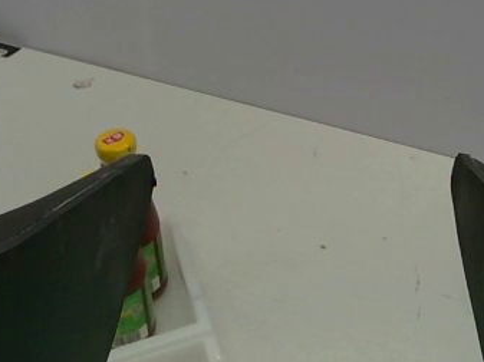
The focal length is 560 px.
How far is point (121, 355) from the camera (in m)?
0.432
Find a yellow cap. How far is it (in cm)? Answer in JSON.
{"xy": [117, 142], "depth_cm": 46.8}
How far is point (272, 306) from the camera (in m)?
0.574
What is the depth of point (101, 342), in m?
0.120
